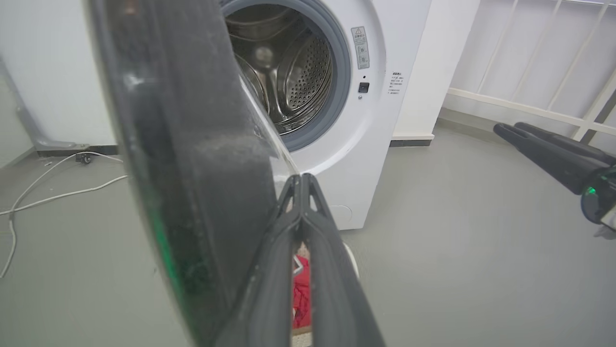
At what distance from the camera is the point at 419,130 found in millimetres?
1325

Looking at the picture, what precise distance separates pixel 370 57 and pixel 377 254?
56.9cm

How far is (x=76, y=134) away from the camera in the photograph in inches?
39.90

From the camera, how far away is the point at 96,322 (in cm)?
51.9

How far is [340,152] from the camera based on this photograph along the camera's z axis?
1.984ft

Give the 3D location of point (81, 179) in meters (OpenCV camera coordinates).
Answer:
(-0.931, 0.054, 0.941)

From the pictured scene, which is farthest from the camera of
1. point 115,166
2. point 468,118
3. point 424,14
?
point 468,118

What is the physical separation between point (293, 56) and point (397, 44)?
453 millimetres

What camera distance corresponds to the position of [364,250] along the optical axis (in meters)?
0.746

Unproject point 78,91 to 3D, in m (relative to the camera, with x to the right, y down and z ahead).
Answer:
(-0.932, -0.307, 0.920)

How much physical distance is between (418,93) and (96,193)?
1495 millimetres

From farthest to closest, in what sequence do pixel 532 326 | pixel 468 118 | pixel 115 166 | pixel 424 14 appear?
pixel 468 118, pixel 115 166, pixel 532 326, pixel 424 14

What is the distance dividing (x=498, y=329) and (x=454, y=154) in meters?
0.967

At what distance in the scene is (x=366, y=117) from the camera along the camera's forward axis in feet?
1.861

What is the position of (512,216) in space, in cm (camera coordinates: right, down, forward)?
(82.9, 20.1, 91.8)

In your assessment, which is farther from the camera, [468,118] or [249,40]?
[468,118]

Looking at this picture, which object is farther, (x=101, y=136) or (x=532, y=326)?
(x=101, y=136)

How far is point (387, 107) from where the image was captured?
54.5 cm

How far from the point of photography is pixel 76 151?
1017 mm

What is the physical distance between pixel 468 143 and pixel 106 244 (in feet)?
6.018

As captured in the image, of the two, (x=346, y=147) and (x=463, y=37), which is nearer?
(x=346, y=147)

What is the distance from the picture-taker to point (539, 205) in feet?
3.234

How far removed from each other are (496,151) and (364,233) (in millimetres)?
1166
